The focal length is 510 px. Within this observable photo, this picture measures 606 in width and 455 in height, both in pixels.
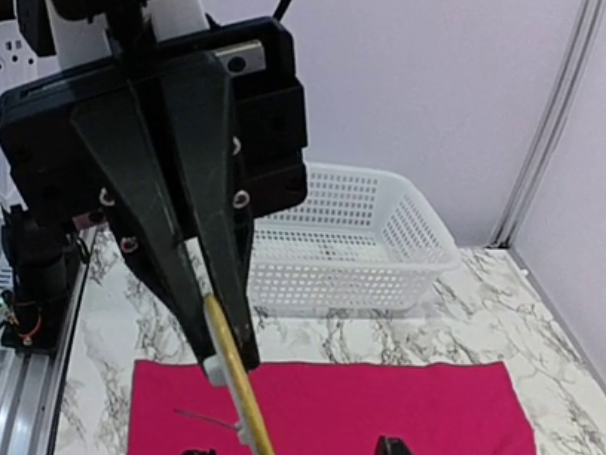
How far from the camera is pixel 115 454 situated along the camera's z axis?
43.8 cm

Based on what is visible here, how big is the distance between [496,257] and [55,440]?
743mm

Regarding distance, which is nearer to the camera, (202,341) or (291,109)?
(202,341)

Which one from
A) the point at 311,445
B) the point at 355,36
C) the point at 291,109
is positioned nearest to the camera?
the point at 291,109

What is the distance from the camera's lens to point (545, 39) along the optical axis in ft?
2.45

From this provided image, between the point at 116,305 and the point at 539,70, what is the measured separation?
751 millimetres

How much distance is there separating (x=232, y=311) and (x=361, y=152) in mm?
728

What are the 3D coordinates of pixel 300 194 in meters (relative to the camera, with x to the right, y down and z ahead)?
(-0.001, -0.012, 0.189)

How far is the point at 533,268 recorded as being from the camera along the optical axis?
867 millimetres

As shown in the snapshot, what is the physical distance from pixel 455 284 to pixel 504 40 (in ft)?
1.30

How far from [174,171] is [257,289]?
1.646ft

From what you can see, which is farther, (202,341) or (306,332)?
(306,332)

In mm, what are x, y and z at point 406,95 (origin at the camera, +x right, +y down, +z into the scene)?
(162, -203, 770)

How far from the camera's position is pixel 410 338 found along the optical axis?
660 mm

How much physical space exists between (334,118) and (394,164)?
13.8 cm

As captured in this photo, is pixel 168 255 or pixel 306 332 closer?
pixel 168 255

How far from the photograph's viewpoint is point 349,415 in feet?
1.76

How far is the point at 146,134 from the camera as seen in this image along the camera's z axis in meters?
0.13

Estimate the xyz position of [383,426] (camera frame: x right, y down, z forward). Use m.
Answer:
(0.090, 0.218, 0.532)

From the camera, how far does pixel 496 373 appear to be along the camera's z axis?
628 millimetres

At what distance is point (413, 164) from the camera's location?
847 mm

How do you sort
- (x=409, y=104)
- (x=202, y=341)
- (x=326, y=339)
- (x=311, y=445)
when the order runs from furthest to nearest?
(x=409, y=104) → (x=326, y=339) → (x=311, y=445) → (x=202, y=341)

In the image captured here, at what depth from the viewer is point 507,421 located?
1.842 ft
